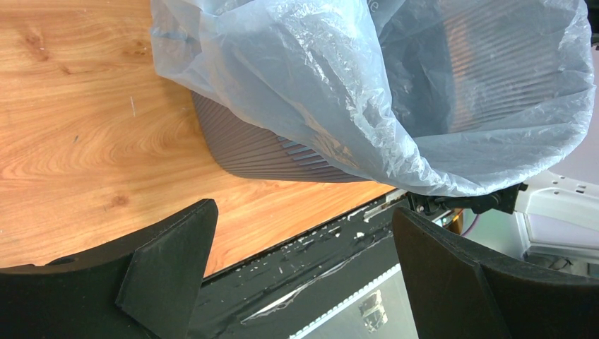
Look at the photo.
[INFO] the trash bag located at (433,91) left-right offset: 12.7 cm right
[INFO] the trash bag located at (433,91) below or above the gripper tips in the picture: above
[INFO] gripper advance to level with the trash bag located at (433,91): 18.0 cm
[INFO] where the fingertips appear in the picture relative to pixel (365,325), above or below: above
